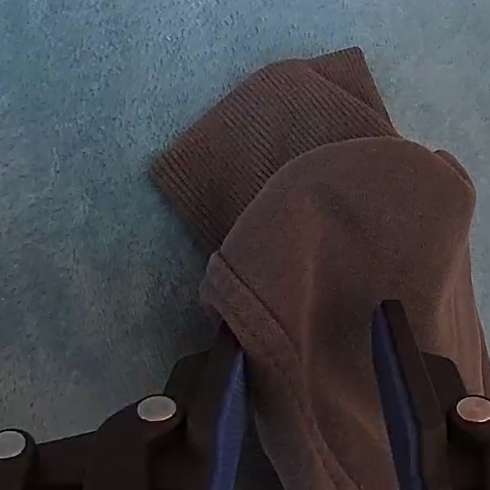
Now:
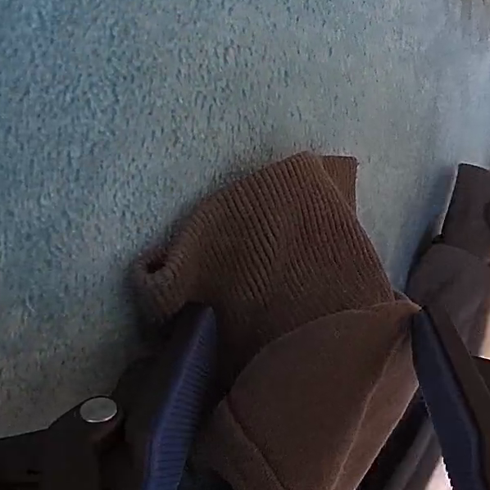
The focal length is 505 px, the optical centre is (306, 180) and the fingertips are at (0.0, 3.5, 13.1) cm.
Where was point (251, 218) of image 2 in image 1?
[244, 118]
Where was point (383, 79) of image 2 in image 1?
out of view
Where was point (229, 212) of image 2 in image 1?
[223, 116]
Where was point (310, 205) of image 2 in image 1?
[296, 97]
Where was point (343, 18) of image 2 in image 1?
out of view
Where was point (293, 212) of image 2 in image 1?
[281, 106]
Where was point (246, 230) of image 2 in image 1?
[238, 129]
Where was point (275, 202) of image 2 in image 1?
[262, 101]
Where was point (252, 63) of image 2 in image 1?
[225, 1]
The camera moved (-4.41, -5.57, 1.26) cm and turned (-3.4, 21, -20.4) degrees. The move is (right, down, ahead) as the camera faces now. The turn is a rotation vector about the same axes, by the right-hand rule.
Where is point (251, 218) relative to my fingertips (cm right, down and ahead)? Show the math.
Match in image 1: (244, 118)
Lens distortion: small
Corrected for the turn = (244, 118) rotated by (3.4, -21, 20.4) degrees = (76, 23)
Shift in y = 23 - 218 = -195 px
Pixels from centre = 23 - 180 = -157 px
Depth = (focal length × move down - pixels from centre × move ahead) / shift = (505 × (-5.57) - (-157) × 1.26) / (-195) = (-2812.85 - (-197.82)) / (-195) = -2615.03 / (-195) = 13.4 cm
Right of the camera = (x - centre x) × depth / focal length = (251 - 306) × 13.4 / 505 = -1.5 cm
Down from the camera = (y - centre y) × depth / focal length = (218 - 180) × 13.4 / 505 = 1.0 cm
From the fingertips = (right, down, depth) - fingertips = (-1.5, 1.0, 13.4) - (0.0, 3.5, 13.1) = (-1.5, -2.5, 0.3) cm
Between the fingers? no
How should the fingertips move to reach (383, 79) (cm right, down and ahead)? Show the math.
Match in image 1: out of view, so can't triangulate
Estimated depth ≈ 20.6 cm
Right of the camera = (x - centre x) × depth / focal length = (383 - 306) × 20.6 / 505 = 3.1 cm
Down from the camera = (y - centre y) × depth / focal length = (79 - 180) × 20.6 / 505 = -4.1 cm
From the fingertips = (right, down, depth) - fingertips = (3.1, -4.1, 20.6) - (0.0, 3.5, 13.1) = (3.1, -7.6, 7.5) cm
Between the fingers? no
